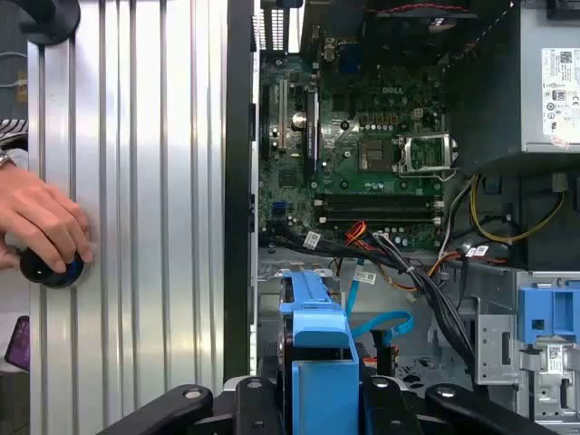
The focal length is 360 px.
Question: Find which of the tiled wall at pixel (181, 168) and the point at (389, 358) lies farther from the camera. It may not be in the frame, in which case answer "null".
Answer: null

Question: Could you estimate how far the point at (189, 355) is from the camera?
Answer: roughly 46 cm

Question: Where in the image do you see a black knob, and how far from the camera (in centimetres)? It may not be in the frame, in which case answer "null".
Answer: (50, 270), 41 cm

